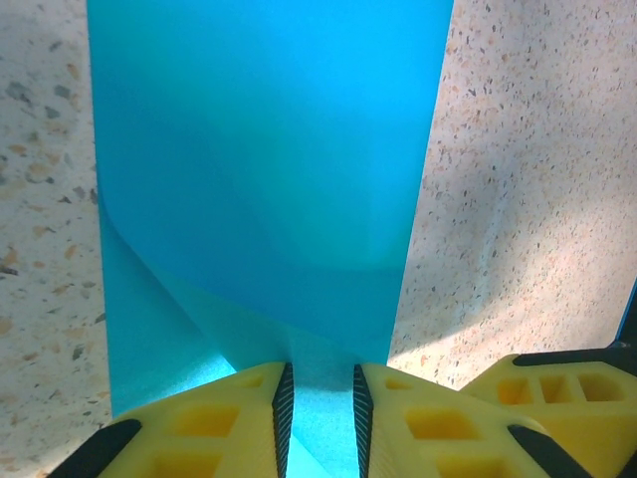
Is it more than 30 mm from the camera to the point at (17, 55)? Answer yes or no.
Yes.
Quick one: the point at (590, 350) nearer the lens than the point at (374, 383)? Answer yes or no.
No.
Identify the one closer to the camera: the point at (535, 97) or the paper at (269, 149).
The paper at (269, 149).
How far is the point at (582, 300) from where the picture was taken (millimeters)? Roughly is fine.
Around 310 mm.
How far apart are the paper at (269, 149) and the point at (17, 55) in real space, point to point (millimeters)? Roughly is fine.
Around 50 mm.
